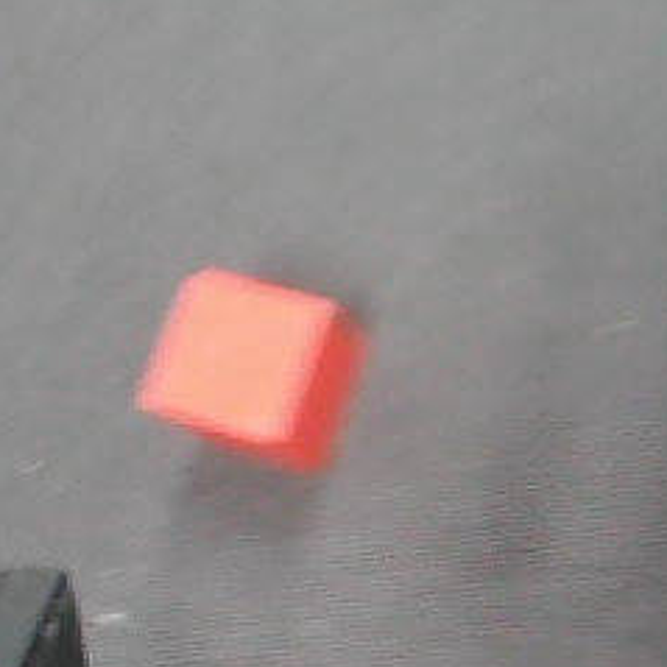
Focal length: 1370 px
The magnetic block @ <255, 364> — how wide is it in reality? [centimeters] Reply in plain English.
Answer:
Roughly 5.0 centimetres.
